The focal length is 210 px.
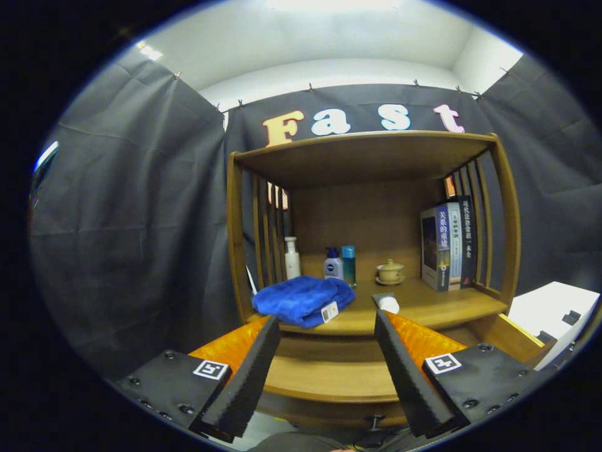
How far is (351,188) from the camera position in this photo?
73.9 centimetres

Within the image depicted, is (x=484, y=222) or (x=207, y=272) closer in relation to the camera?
(x=484, y=222)

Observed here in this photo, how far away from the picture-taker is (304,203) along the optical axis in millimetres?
797

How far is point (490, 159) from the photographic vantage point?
868mm

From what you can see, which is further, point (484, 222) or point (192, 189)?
point (192, 189)

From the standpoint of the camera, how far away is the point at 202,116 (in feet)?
4.217

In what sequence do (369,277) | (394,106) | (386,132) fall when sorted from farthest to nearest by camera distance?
1. (394,106)
2. (369,277)
3. (386,132)

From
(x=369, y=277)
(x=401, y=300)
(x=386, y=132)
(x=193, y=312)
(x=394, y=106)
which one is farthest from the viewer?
(x=394, y=106)

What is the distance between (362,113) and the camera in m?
1.165

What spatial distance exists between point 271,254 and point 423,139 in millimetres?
509

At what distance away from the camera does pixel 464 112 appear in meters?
0.941

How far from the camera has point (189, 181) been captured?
3.639 ft

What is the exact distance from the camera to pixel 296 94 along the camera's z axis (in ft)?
4.560

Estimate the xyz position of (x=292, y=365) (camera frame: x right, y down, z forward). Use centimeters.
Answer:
(-3.2, 36.8, 37.0)

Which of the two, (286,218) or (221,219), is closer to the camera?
(286,218)

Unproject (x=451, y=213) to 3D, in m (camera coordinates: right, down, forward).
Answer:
(0.392, -0.042, 0.433)

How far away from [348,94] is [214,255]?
1633mm

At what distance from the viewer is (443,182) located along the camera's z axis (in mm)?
596

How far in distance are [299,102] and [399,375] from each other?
1.775 metres

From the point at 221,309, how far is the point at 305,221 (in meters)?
0.920

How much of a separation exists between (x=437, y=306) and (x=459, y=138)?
1.386ft

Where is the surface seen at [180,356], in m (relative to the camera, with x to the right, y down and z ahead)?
(-0.064, 0.073, 0.068)

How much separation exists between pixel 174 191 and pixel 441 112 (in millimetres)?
1850
